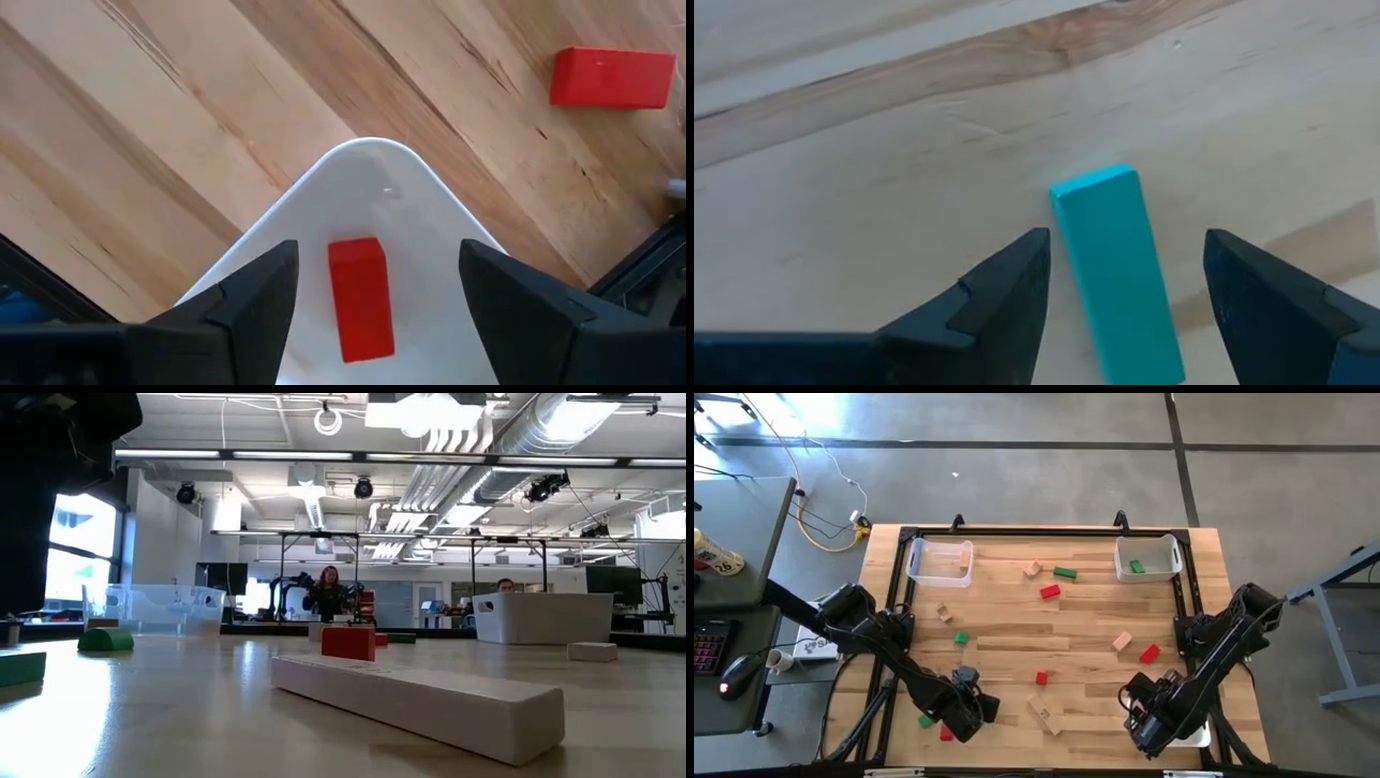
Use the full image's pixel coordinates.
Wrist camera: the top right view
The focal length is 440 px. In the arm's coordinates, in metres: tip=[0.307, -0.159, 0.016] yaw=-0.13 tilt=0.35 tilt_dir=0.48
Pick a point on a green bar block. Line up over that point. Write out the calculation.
Green bar block: at (1117, 281)
Spot straight below the gripper: (1112, 232)
Gap right in the picture ≈ 0.001 m
Gap up in the picture ≈ -0.015 m
Picture right, in the arm's axes = (cos(yaw), sin(yaw)) = (cos(-0.13), sin(-0.13)) = (0.992, -0.130)
Picture up, in the arm's axes = (-sin(yaw), cos(yaw)) = (0.130, 0.992)
Move = gap right * picture right + gap up * picture up = 0.001 * (0.992, -0.130) + (-0.015) * (0.130, 0.992) = (-0.001, -0.015) m
New position = tip + move = (0.307, -0.159) + (-0.001, -0.015) = (0.306, -0.174) m
Distance to move = sqrt((-0.001)^2 + (-0.015)^2) = 0.015 m
Lined up already (within 0.02 m)? 0.015 < 0.02, so yes
